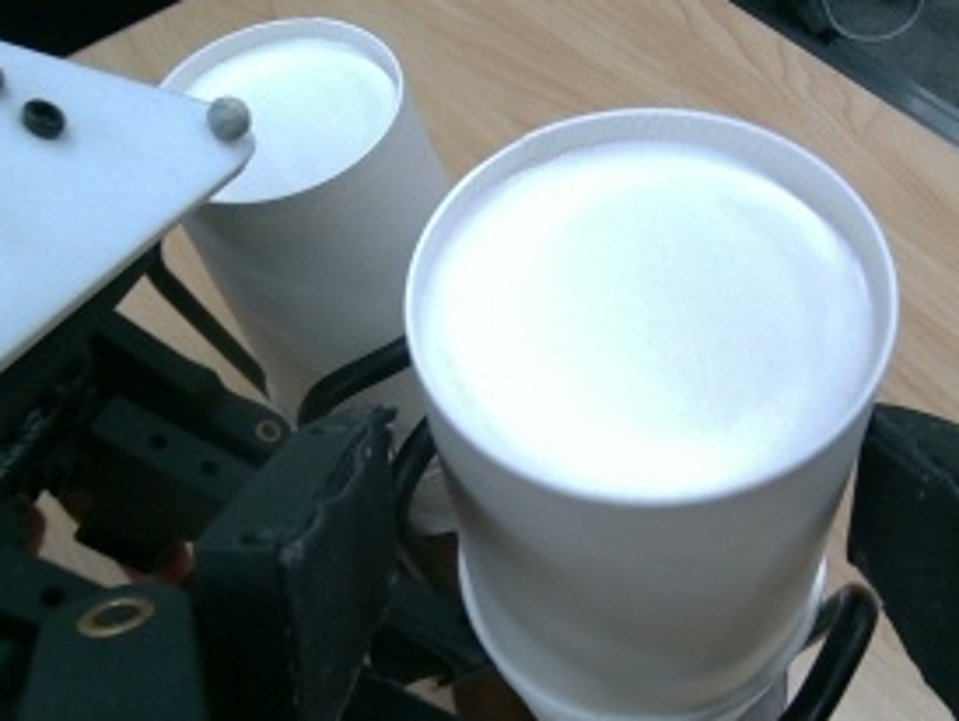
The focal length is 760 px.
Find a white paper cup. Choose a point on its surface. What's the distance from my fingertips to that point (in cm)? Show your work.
Where the fingertips would meet: at (622, 460), depth ≈ 11.2 cm
White paper cup: at (309, 229), depth ≈ 15.4 cm
Forward = object depth − fingertip depth = 15.4 − 11.2 = 4.2 cm
Right of the fingertips ≈ -6.0 cm
Down from the fingertips ≈ -4.4 cm
Straight-line distance = √(forward² + right² + down²) = √(4.2² + (-6.0)² + (-4.4)²) = 8.5 cm
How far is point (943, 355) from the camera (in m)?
0.300
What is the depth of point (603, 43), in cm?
40.3
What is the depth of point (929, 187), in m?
0.340
